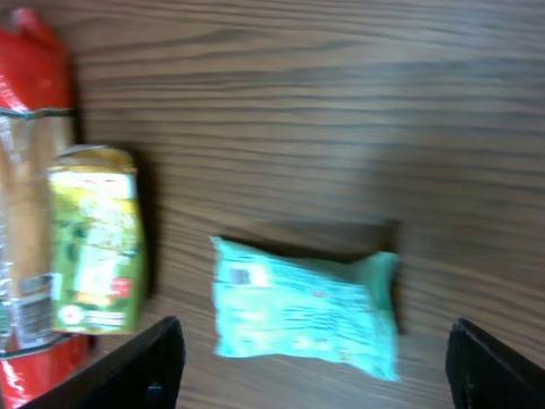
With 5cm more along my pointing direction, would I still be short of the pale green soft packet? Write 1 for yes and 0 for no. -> 1
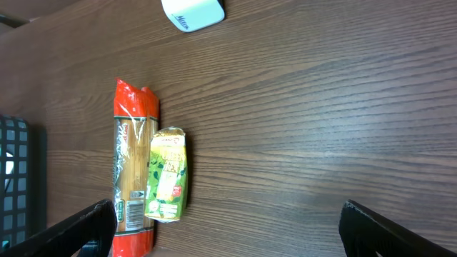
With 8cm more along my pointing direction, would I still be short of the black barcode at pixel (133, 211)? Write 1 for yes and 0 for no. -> 1
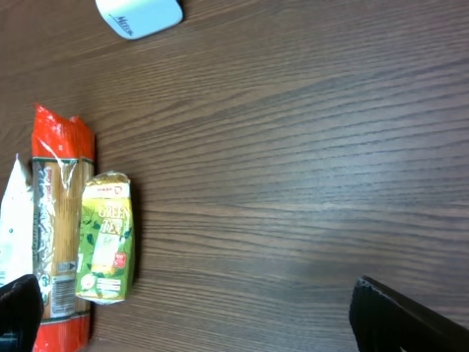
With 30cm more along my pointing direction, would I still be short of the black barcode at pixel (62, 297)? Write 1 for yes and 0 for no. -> 0
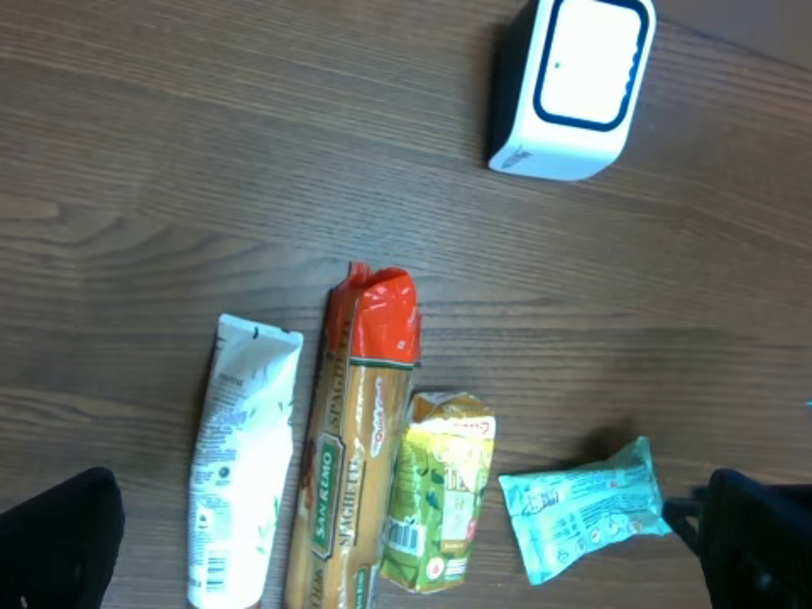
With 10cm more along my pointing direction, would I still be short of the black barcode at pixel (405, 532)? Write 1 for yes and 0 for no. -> 1
